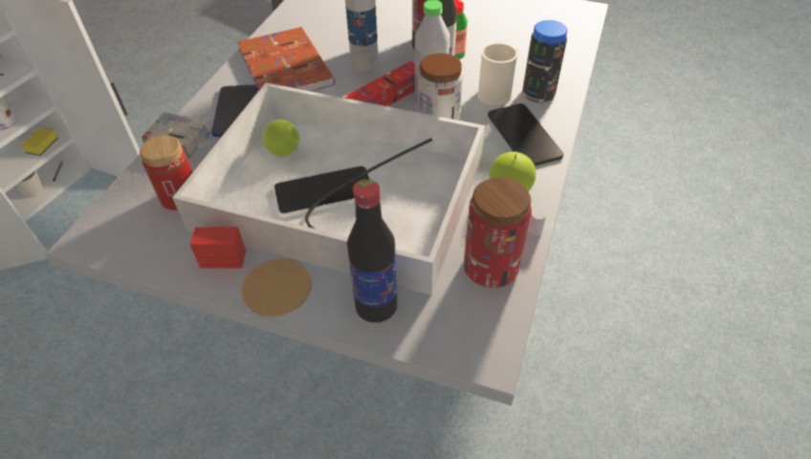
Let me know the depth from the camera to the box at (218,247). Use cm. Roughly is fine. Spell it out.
Eighty-six centimetres.
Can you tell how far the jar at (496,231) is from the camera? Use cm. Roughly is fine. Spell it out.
Seventy-seven centimetres.
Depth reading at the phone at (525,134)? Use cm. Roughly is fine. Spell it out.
One hundred seven centimetres.
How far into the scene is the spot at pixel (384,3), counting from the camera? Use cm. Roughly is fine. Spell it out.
One hundred forty centimetres.
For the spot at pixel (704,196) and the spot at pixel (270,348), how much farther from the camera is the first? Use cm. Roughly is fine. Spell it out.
Thirty-nine centimetres.
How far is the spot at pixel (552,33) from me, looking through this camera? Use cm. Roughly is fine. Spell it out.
One hundred five centimetres.
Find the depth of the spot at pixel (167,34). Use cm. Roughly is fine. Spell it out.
Two hundred ninety-three centimetres.
